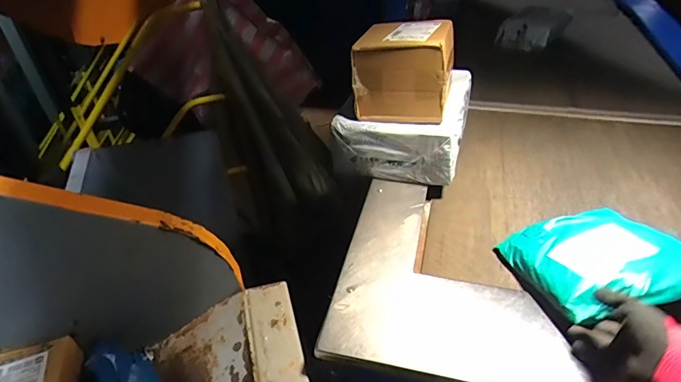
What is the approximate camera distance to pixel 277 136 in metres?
1.576

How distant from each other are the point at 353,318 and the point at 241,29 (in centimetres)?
162.0

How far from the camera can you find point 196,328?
2.283ft

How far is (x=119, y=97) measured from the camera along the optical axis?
6.937 ft

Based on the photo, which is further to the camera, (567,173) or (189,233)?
(567,173)

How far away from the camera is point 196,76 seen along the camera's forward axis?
6.935 feet

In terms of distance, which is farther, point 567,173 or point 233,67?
point 233,67

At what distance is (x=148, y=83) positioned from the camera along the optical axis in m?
2.110

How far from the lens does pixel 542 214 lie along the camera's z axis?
790 mm

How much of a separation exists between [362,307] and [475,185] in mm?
390

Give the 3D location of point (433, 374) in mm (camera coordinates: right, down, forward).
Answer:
(115, 227, 532)

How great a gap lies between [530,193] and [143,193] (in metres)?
1.045

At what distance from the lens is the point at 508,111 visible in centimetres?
107.9

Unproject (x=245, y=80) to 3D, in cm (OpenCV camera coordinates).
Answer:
(-32.5, -38.0, 148.9)

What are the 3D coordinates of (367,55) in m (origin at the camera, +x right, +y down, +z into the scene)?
(0.046, -0.229, 0.735)

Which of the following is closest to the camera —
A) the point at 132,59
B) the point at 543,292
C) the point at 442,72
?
the point at 543,292

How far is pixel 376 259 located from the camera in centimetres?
68.0

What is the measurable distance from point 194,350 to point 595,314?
56.5 centimetres

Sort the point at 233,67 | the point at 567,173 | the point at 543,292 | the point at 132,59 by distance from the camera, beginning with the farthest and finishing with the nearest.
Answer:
the point at 132,59 > the point at 233,67 > the point at 567,173 > the point at 543,292

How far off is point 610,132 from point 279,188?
1.087 metres

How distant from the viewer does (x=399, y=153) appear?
784 millimetres

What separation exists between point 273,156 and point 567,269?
3.870 feet

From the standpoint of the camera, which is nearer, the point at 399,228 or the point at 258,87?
the point at 399,228
